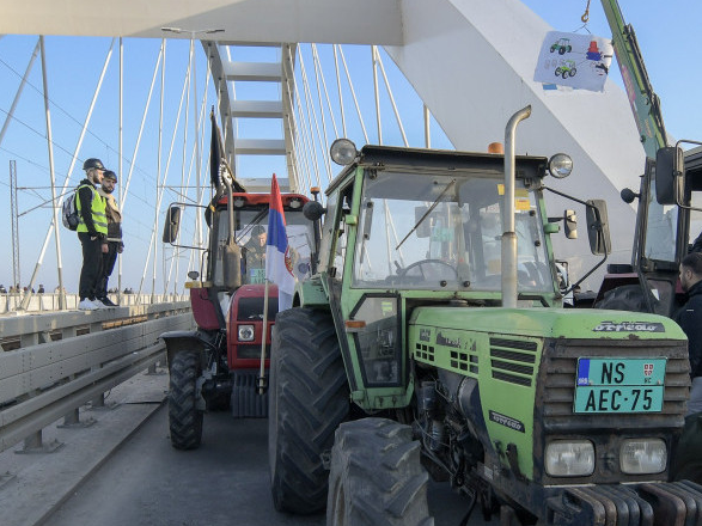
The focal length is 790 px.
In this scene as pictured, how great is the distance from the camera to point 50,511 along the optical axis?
5143 mm

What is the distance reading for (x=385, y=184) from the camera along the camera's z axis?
183 inches

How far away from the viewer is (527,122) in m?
14.8

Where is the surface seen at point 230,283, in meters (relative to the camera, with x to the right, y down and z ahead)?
(-1.05, 0.20, 7.09)

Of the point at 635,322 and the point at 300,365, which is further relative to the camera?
the point at 300,365

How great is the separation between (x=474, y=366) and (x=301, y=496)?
78.3 inches

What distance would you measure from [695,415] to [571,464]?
740mm

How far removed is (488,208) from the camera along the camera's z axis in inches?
181

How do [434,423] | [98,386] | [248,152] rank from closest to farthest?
1. [434,423]
2. [98,386]
3. [248,152]

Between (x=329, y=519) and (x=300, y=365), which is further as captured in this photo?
(x=300, y=365)

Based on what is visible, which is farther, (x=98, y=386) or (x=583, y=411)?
(x=98, y=386)

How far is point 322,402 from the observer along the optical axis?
457cm

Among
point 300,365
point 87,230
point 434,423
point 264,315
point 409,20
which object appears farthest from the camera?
point 409,20

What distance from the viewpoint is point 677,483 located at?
2523mm

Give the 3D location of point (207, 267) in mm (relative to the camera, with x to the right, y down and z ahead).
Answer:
(-1783, 73, 10184)

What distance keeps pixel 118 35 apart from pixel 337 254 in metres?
17.6

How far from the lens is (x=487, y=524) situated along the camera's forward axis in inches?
167

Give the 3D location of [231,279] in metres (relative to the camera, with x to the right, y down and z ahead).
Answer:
(-1.03, 0.15, 7.06)

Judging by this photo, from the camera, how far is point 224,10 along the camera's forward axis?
2043cm

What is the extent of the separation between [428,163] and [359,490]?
2.45m

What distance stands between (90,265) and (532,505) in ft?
29.1

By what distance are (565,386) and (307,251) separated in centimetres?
733

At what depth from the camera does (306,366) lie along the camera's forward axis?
4.66 metres
